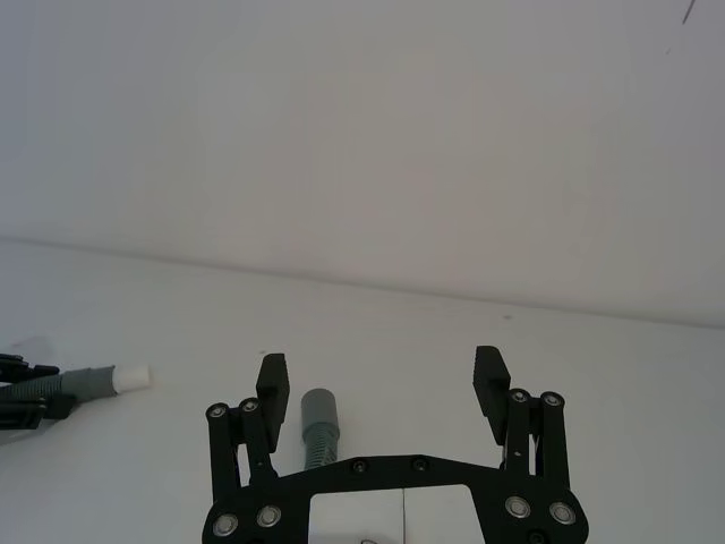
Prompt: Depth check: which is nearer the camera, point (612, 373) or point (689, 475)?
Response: point (689, 475)

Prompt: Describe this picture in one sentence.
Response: A black two-fingered gripper is open over a white surface with a grey ribbed hose end near it, while another black gripper at the left edge holds a similar grey hose piece with a white tip.

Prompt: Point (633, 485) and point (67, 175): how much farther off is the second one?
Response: around 25.0 centimeters

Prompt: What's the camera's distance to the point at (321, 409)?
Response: around 32.1 centimeters

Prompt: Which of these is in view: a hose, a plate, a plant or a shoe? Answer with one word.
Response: Hose

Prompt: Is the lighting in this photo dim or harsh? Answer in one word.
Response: Dim

